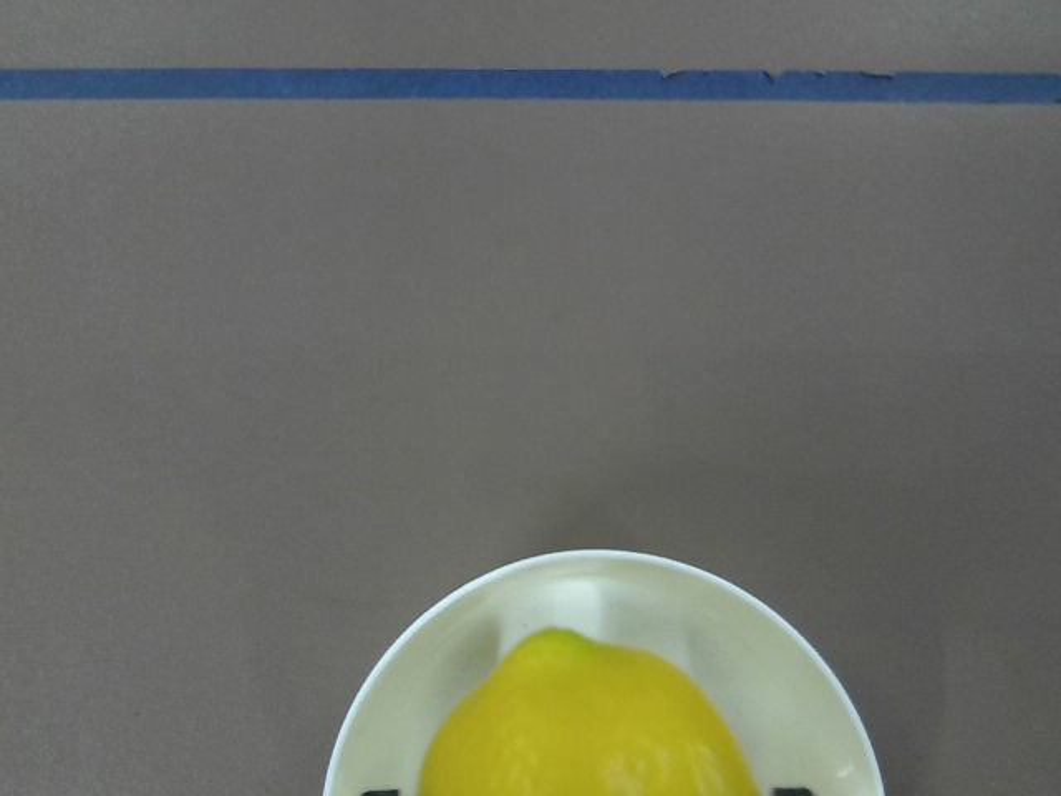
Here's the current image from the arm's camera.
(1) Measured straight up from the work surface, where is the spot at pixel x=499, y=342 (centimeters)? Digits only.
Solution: 0.0
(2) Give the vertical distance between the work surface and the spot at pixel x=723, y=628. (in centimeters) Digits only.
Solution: 2.0
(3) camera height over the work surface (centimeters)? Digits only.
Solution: 22.3
